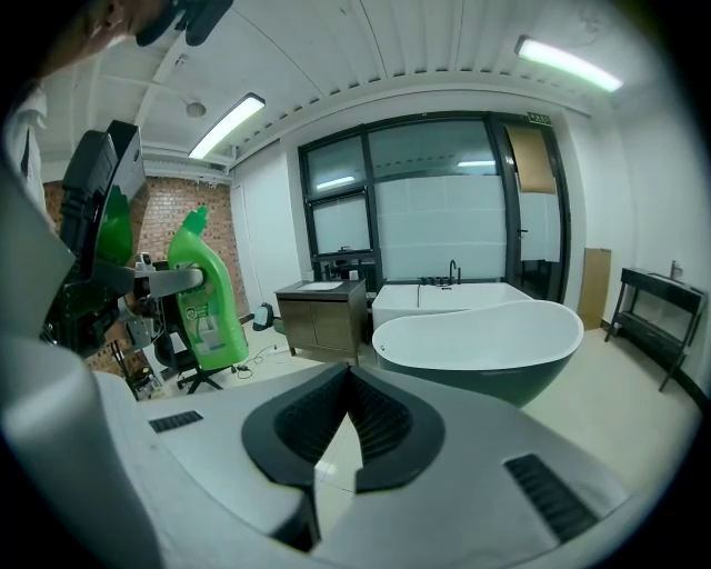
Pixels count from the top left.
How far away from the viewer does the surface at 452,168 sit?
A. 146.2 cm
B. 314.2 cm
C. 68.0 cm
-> A. 146.2 cm
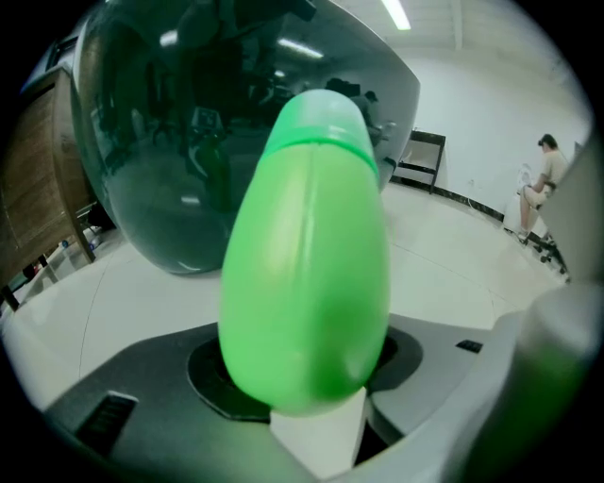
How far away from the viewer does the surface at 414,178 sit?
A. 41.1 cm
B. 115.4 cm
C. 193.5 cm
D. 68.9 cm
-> C. 193.5 cm
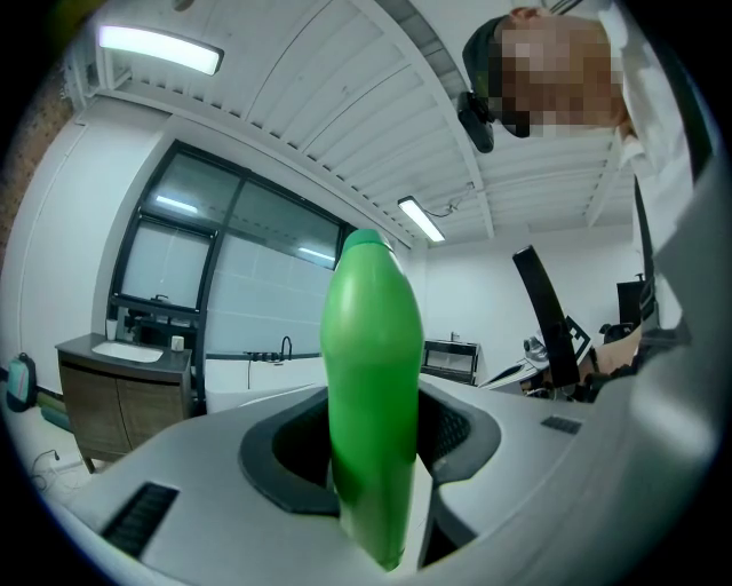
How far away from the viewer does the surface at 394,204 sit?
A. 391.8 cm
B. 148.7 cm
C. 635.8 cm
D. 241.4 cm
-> D. 241.4 cm
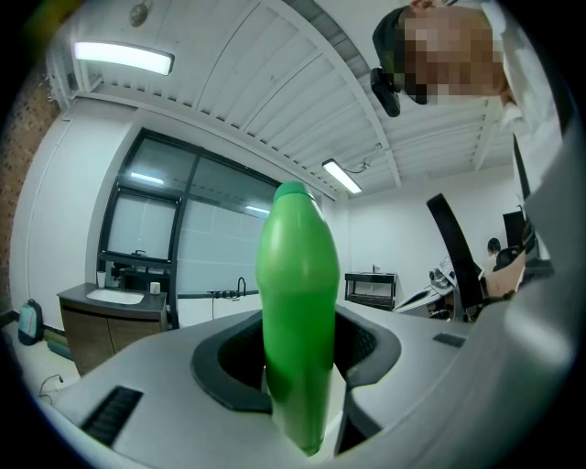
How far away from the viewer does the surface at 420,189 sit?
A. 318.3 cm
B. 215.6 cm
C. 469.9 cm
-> B. 215.6 cm
